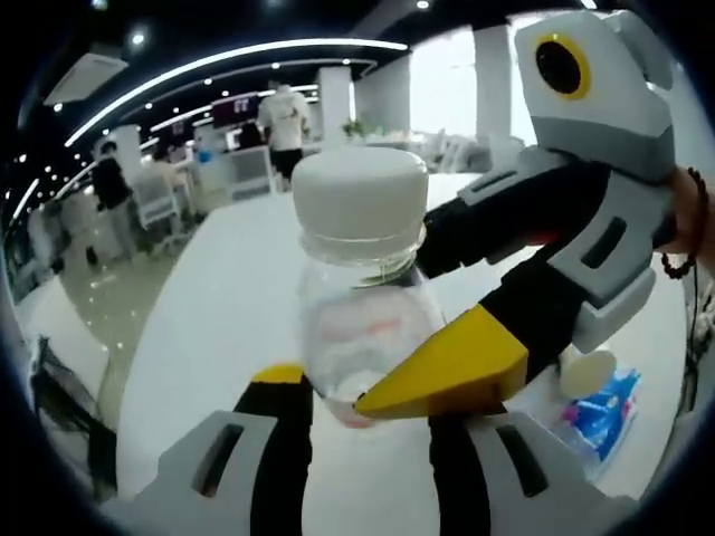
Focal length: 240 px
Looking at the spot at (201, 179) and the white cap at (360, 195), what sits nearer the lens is the white cap at (360, 195).
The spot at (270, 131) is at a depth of 7 feet.
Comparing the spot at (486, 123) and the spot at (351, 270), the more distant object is the spot at (486, 123).
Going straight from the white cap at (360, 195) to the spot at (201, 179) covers 11 feet.
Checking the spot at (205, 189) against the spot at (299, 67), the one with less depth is the spot at (205, 189).
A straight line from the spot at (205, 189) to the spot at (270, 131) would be 5 feet long.
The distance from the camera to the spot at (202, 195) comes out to 9 feet.
